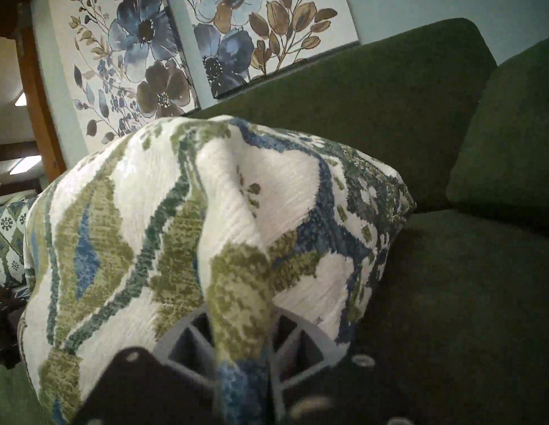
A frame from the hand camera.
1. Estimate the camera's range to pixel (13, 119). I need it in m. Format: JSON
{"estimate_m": 3.006}
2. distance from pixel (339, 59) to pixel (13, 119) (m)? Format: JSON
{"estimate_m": 4.500}
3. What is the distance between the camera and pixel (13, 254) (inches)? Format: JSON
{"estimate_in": 34.9}
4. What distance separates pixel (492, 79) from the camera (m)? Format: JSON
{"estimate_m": 0.424}
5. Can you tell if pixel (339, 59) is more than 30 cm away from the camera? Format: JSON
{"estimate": true}
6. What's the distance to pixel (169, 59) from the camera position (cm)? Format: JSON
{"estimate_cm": 116.0}
